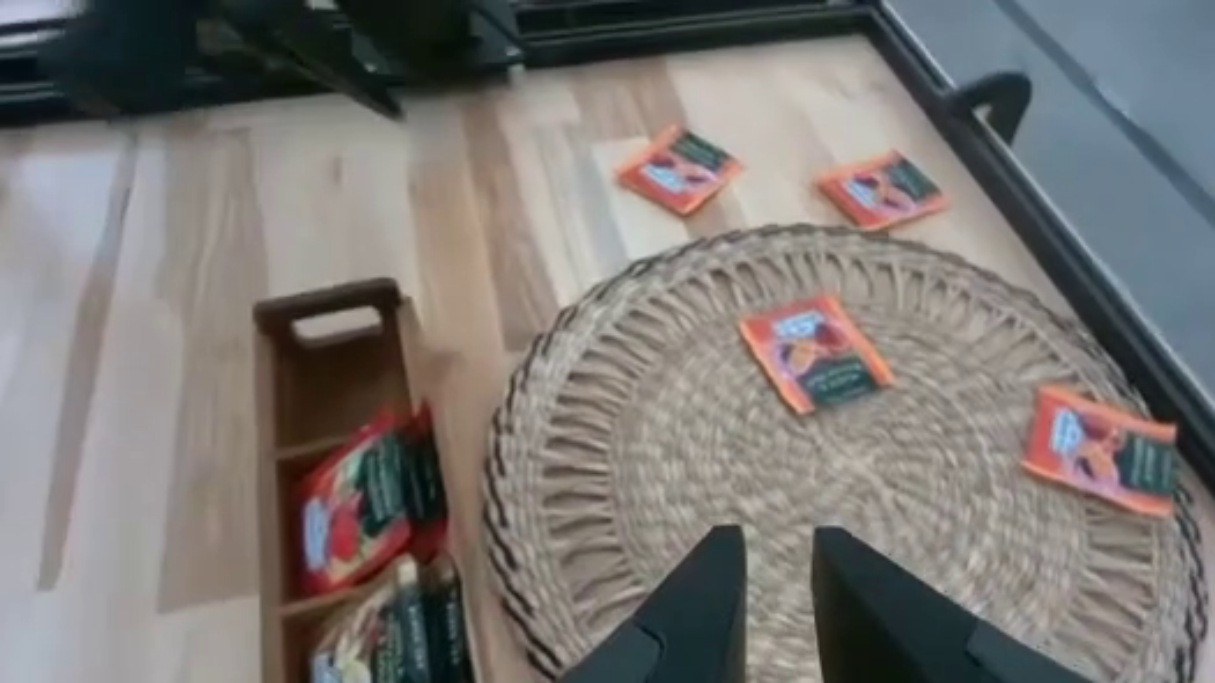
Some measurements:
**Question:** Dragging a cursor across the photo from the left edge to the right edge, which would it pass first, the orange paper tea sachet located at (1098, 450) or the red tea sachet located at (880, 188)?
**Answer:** The red tea sachet

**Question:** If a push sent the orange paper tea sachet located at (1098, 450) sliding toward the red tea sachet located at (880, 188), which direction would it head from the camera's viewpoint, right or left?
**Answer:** Left

